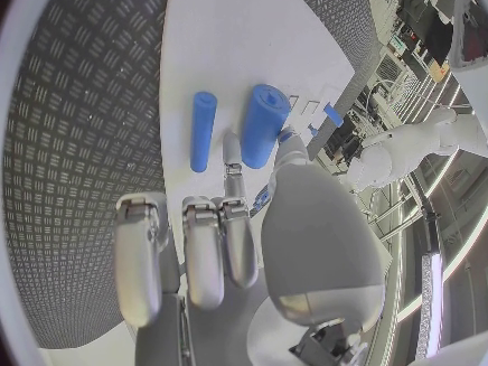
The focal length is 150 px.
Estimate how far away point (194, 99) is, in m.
0.080
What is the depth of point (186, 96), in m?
0.081
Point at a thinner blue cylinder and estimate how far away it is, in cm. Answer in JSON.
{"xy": [203, 130], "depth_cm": 8.8}
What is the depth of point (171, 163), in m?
0.107
